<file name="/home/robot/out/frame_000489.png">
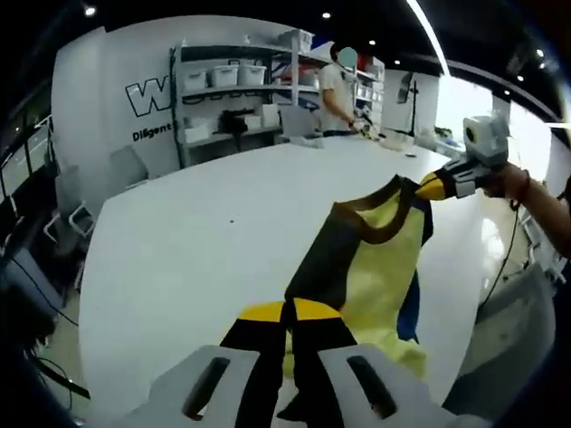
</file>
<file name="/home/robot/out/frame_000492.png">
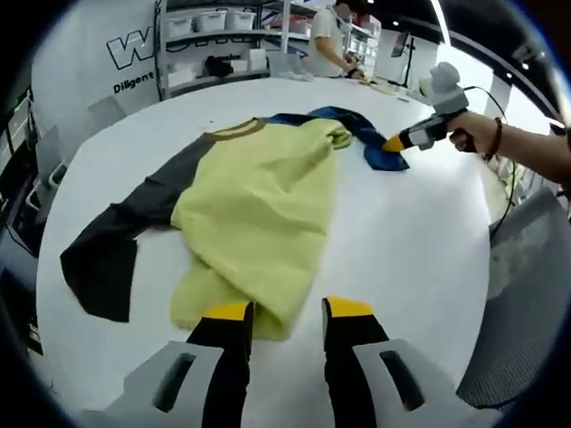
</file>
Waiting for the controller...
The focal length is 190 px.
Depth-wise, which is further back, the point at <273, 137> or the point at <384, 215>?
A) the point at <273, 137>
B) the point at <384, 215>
A
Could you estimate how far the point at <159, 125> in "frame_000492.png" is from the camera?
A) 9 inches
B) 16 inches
B
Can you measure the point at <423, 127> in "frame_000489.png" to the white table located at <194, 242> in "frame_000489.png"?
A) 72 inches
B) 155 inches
B
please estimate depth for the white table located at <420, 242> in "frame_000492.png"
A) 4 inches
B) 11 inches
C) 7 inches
C
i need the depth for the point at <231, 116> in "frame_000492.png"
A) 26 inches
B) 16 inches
B
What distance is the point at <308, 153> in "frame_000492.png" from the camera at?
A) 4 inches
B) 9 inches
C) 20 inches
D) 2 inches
B
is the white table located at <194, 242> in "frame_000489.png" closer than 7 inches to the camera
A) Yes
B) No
B
